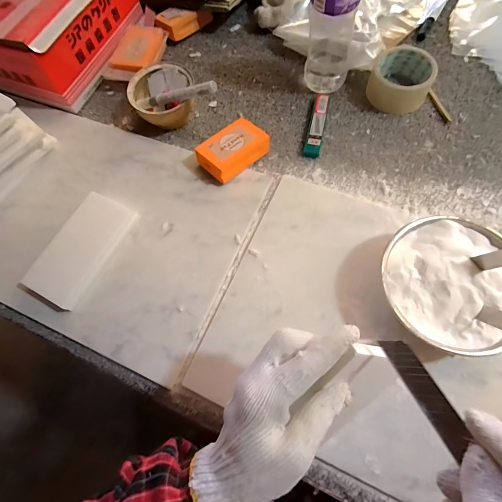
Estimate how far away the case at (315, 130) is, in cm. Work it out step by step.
Opposite edges: (323, 94), (309, 157)
True size ≈ 9.9 cm
Size in pixels = √((323 − 309)² + (157 − 94)²) = 65 px
Focal length ≈ 330 px
Depth = focal length × true size / size in pixels = 330 × 9.9 / 65 = 50.3 cm
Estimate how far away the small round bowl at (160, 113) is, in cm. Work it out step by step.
Opposite edges: (128, 100), (193, 100)
True size ≈ 10.2 cm
Size in pixels = 193 − 128 = 65 px
Depth = focal length × true size / size in pixels = 330 × 10.2 / 65 = 51.8 cm
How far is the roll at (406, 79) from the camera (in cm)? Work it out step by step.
Opposite edges: (367, 80), (435, 80)
True size ≈ 10.1 cm
Size in pixels = 435 − 367 = 68 px
Depth = focal length × true size / size in pixels = 330 × 10.1 / 68 = 49.0 cm
